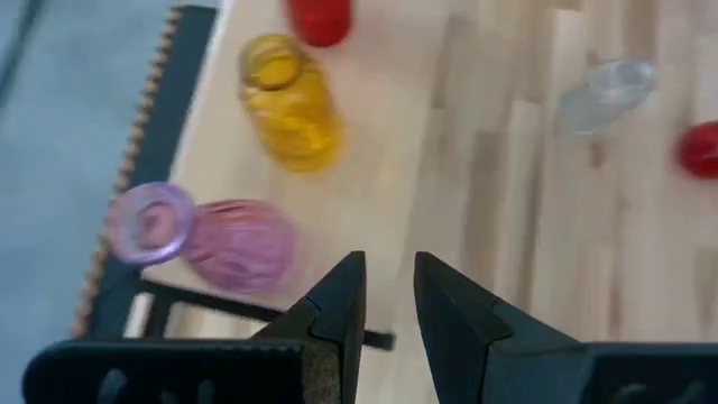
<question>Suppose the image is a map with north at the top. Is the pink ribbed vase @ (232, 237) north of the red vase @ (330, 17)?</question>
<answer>no</answer>
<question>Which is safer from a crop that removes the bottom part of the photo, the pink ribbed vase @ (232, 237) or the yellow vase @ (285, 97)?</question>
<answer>the yellow vase</answer>
